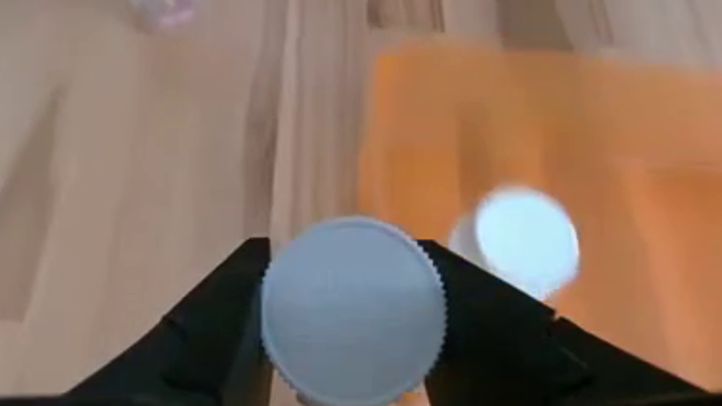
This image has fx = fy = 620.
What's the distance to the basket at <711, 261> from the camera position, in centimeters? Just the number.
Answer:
30.6
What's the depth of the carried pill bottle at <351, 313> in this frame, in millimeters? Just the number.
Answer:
84
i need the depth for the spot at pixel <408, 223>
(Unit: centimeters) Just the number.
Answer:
28.4
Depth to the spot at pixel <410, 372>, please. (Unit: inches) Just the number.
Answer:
3.3
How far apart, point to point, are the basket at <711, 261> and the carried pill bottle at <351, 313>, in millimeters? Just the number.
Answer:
275
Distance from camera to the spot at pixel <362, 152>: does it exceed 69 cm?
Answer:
Nope
